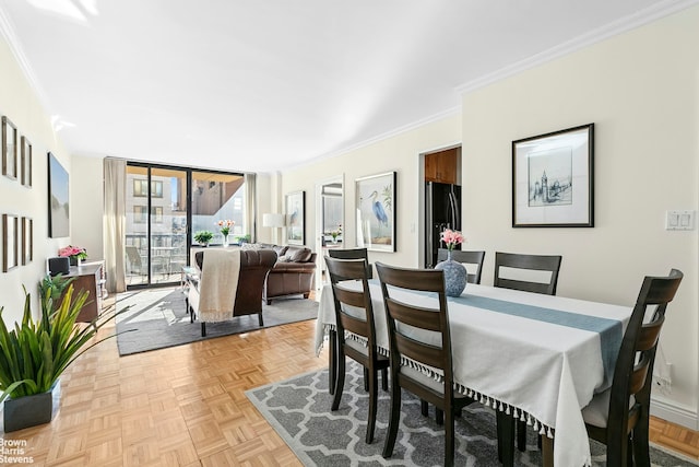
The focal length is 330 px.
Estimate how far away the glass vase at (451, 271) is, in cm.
190.8
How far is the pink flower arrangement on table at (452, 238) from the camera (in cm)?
199.7
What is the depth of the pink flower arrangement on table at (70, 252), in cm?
437.1
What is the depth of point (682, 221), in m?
1.971
